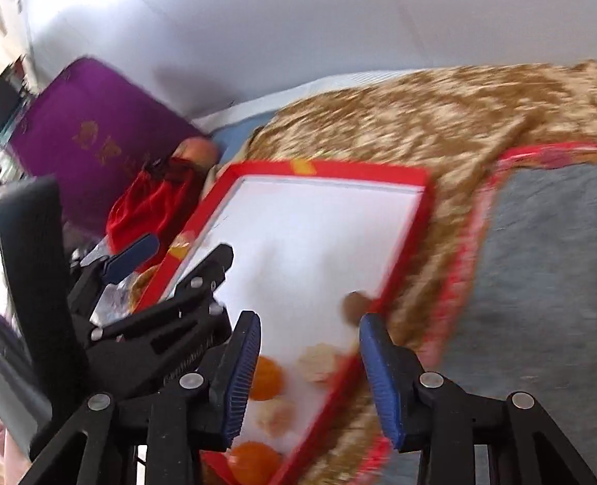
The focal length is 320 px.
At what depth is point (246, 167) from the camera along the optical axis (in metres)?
0.38

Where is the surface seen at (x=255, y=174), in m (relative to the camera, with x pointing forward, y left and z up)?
(0.381, 0.052, 0.083)

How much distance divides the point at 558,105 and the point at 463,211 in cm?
13.9

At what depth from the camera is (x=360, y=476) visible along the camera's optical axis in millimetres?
145

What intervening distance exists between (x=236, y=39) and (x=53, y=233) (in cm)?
47.2

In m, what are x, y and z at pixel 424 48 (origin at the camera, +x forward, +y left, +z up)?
(0.294, -0.143, 0.221)

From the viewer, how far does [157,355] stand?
0.407ft

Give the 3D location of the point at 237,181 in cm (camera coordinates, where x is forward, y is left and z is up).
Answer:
(40.0, 7.9, 7.9)

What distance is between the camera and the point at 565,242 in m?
0.14

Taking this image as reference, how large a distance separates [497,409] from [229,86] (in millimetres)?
636

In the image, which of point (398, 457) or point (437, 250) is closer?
point (398, 457)

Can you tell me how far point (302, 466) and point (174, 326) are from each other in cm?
12.0

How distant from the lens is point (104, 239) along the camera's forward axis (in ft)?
1.61

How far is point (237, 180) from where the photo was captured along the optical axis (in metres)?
0.40

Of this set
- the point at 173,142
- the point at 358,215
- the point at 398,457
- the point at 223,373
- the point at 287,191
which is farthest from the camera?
the point at 173,142

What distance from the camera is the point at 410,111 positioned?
11.19 inches

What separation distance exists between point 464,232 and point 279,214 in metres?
0.19

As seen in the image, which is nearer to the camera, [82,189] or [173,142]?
[82,189]

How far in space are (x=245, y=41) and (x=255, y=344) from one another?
18.87 inches

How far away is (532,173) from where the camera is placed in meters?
0.17

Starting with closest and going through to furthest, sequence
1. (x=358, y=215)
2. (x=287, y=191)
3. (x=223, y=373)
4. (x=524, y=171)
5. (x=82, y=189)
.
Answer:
(x=223, y=373)
(x=524, y=171)
(x=358, y=215)
(x=287, y=191)
(x=82, y=189)

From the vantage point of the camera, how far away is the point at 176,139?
538mm
